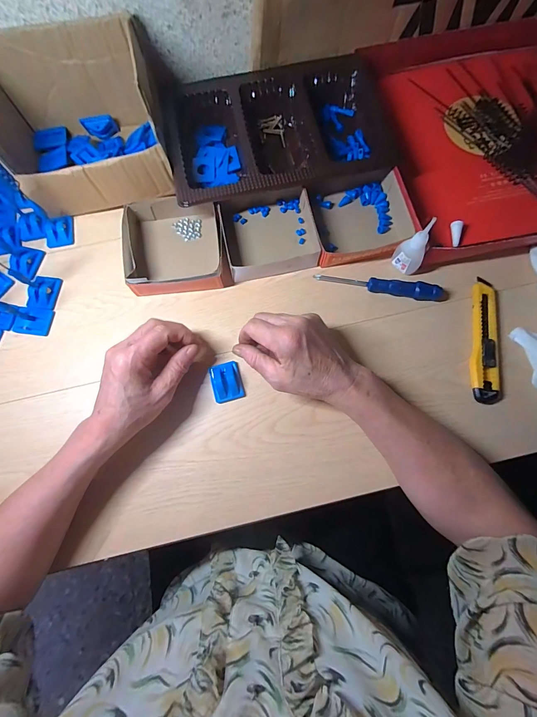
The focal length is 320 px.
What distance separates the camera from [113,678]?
0.26 m

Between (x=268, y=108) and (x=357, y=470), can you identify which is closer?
(x=357, y=470)

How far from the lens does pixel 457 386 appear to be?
387mm

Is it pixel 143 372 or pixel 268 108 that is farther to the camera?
pixel 268 108

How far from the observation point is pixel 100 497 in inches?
14.29

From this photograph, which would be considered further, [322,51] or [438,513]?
[322,51]

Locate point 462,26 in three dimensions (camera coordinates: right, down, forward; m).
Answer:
(0.286, -0.488, 0.478)

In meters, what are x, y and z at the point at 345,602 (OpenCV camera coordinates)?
(0.070, 0.221, 0.294)

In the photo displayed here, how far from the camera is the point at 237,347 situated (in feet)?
1.17

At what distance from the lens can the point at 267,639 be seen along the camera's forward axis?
0.28m

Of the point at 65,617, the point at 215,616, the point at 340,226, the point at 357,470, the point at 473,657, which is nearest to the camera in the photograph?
the point at 473,657

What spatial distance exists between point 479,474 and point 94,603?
1133 millimetres

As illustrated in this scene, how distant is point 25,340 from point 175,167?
0.29m

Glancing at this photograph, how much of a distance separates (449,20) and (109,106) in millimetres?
506

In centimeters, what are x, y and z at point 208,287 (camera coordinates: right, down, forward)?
(-7.6, -9.0, 40.8)

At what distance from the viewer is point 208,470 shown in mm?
371

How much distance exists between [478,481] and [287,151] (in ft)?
1.59

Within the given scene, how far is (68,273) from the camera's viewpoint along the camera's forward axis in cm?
43.6

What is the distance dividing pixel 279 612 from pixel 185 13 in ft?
2.25

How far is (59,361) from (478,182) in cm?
60.9

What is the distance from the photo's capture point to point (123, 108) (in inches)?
18.80

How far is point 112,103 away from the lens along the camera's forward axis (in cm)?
46.8

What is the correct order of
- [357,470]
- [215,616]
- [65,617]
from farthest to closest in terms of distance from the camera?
[65,617], [357,470], [215,616]
